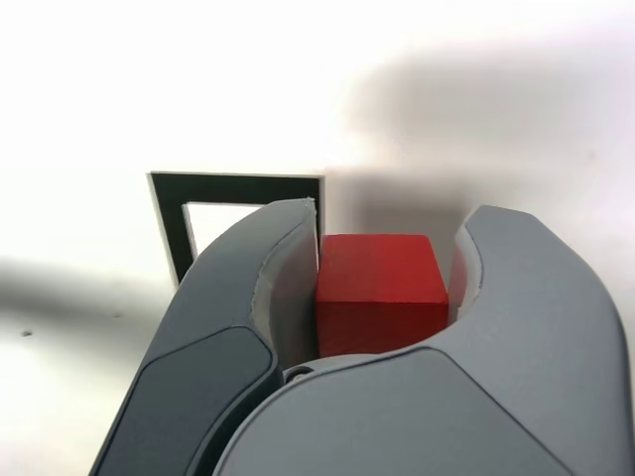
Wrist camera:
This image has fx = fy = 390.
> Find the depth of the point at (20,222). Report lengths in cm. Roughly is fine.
25 cm
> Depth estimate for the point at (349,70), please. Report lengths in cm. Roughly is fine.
17 cm
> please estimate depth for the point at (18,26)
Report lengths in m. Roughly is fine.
0.18 m
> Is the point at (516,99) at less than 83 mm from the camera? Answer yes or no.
no
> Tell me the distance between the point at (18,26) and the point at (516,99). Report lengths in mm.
234 mm
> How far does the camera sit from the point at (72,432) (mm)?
373 mm
